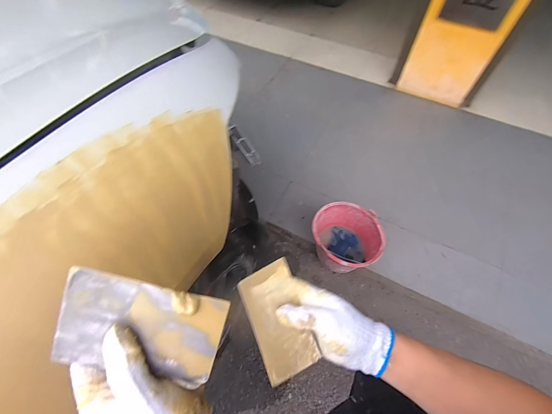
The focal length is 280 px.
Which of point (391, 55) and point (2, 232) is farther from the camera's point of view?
point (391, 55)

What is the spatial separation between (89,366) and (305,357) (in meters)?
0.238

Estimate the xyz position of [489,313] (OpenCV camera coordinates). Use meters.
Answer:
(0.958, 0.476, 1.245)

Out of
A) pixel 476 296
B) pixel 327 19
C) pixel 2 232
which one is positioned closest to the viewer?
pixel 2 232

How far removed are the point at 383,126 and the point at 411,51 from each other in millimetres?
498

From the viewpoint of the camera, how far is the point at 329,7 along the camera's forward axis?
2157 mm

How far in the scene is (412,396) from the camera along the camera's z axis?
1.125ft

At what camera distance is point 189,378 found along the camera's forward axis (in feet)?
0.831

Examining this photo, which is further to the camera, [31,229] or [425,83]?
[425,83]

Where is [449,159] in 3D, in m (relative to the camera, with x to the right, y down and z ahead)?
(1.070, -0.292, 1.712)

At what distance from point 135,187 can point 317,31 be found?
2.254 m

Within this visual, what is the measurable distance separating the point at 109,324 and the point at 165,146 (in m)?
0.325

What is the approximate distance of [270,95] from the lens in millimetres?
1968

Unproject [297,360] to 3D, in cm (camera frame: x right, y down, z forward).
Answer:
(2.7, 19.5, 35.2)

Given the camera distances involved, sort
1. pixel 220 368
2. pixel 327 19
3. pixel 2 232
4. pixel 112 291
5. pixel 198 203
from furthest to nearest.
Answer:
pixel 327 19
pixel 220 368
pixel 198 203
pixel 2 232
pixel 112 291

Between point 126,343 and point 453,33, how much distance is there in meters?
1.979

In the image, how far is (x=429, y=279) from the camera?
1.364m

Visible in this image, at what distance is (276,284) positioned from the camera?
1.233 feet

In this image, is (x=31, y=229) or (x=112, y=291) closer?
(x=112, y=291)

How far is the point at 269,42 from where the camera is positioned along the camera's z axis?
2.393 m

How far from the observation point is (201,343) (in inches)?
10.27

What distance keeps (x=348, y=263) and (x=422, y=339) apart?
18.41 inches

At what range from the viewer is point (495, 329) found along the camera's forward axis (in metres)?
1.185
